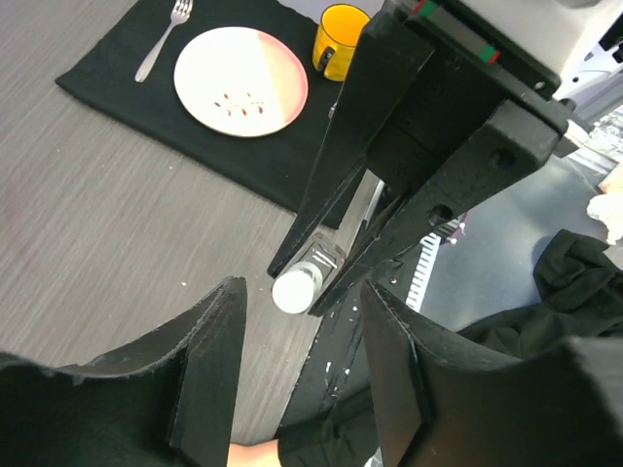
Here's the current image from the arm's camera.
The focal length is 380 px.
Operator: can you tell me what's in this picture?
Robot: a black gripper holds a small object with a white rounded end over a table, with a plate, fork and mug on a dark placemat, and another pair of black fingers in the foreground.
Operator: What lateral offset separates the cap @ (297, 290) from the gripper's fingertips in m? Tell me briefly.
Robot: Measured left/right from the fingertips, the cap @ (297, 290) sits 0.002 m left.
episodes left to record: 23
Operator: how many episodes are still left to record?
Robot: there are 23 episodes left to record.
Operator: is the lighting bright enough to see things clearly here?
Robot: yes, the scene is lit well enough to make out the main objects clearly.
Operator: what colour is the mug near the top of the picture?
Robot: it's yellow.
